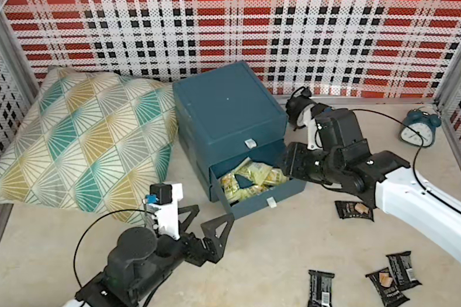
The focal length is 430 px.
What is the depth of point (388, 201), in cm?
59.6
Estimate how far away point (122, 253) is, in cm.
60.2
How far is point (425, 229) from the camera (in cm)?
55.1
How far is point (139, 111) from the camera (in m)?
1.00
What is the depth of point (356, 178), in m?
0.63
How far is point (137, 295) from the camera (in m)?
0.66
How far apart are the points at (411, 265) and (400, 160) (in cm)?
38.3
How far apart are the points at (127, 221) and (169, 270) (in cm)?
24.7
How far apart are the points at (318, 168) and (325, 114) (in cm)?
9.7
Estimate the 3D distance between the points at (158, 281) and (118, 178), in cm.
30.1
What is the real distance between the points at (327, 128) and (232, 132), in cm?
24.1
